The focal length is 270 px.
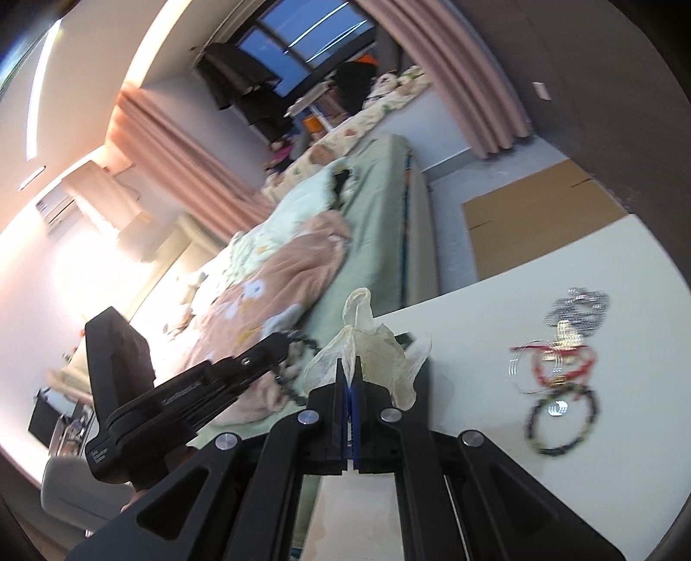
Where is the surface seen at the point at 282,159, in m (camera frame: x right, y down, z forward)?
(-0.590, -1.275, 2.224)

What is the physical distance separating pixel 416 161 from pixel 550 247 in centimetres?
112.0

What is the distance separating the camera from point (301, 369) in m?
0.448

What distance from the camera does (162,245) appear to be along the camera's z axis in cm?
202.5

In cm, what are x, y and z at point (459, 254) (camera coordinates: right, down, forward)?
(48.2, -17.3, 104.3)

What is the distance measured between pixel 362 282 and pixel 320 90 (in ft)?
5.285

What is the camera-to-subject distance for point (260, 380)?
42.5 centimetres

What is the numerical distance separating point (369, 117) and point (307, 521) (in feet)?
6.010

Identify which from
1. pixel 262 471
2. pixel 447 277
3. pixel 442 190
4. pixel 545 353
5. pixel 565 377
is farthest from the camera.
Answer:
pixel 442 190

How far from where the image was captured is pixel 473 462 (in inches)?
2.16

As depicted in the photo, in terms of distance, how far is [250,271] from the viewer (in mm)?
1034

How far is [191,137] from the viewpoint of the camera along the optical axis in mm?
1602

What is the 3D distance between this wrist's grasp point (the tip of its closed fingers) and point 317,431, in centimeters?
5.3

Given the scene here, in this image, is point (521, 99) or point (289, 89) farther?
point (289, 89)

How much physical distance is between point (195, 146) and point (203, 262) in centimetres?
113.2

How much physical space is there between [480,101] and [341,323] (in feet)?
4.755

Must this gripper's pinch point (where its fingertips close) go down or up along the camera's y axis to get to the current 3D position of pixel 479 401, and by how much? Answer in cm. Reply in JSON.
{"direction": "down", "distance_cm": 6.5}

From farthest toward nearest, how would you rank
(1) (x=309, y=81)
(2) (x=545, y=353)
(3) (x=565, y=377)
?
(1) (x=309, y=81) > (2) (x=545, y=353) > (3) (x=565, y=377)

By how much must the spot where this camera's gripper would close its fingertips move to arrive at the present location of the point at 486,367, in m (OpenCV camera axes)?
(0.142, 0.036, 0.105)

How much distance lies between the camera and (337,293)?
0.545m

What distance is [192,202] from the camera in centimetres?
201.9

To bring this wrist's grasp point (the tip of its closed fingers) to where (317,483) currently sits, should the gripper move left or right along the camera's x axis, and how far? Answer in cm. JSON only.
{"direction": "left", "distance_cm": 3.6}

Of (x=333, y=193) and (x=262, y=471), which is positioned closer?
(x=262, y=471)

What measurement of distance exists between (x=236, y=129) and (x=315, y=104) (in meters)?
1.038

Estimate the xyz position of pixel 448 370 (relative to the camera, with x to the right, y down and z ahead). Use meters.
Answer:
(0.112, 0.080, 0.264)

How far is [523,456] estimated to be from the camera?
152 millimetres

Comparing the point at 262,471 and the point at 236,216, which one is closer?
the point at 262,471
